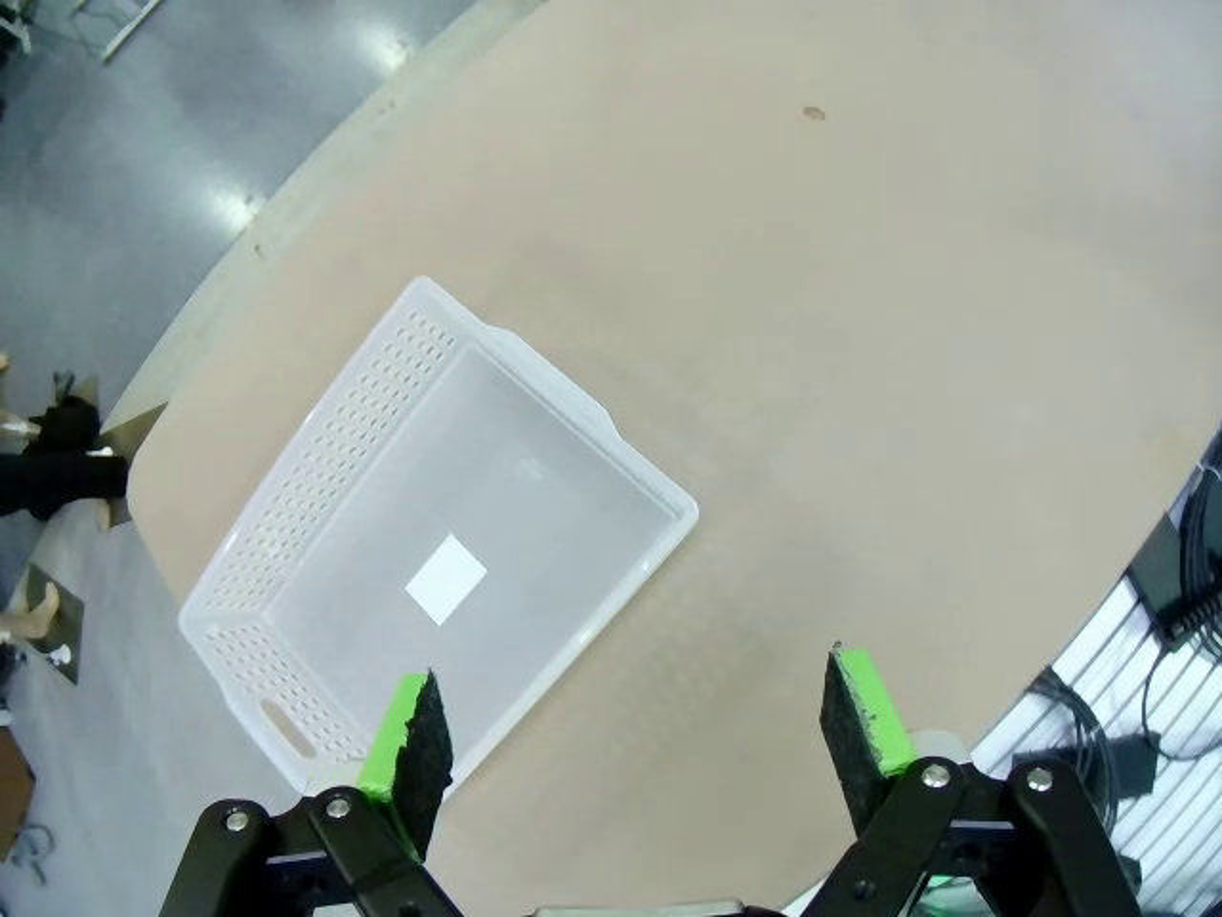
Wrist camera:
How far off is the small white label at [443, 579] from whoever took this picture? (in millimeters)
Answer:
436
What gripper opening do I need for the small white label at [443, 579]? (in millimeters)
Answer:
36
